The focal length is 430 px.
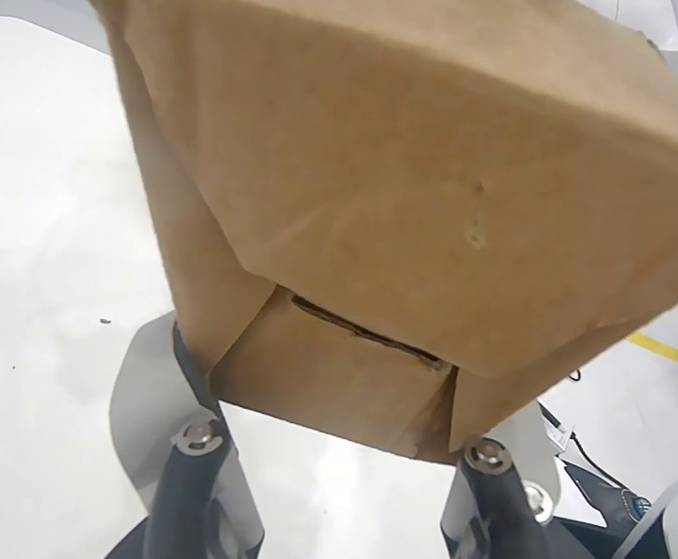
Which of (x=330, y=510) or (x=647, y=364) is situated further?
(x=647, y=364)

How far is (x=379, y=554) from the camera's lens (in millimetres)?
258

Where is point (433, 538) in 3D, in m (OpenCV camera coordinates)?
(0.068, 0.186, 0.281)

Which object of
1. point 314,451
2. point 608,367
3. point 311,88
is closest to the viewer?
point 311,88

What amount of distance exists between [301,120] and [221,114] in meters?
0.011

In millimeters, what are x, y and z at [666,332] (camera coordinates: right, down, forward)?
(1675, 255, 2076)

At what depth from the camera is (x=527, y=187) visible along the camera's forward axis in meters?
0.056

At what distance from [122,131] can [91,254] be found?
170 mm

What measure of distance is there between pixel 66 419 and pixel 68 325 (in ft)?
0.224

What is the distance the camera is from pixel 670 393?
1.724 metres

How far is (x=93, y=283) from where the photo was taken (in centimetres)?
31.0

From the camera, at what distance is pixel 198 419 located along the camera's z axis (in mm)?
86

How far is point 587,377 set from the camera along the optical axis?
1.557 m

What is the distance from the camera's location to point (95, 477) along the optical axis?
224 mm

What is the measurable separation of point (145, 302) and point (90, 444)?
0.371 feet

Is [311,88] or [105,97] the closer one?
[311,88]

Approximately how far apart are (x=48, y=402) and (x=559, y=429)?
1374 millimetres

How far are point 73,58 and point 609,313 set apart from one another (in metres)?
0.595

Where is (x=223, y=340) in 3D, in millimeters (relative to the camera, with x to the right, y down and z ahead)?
(-25, 13, 92)

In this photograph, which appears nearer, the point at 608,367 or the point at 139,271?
the point at 139,271

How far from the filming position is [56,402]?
244mm

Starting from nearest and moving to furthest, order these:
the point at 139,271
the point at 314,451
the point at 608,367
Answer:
the point at 314,451 < the point at 139,271 < the point at 608,367

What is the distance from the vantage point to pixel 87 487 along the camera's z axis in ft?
0.717
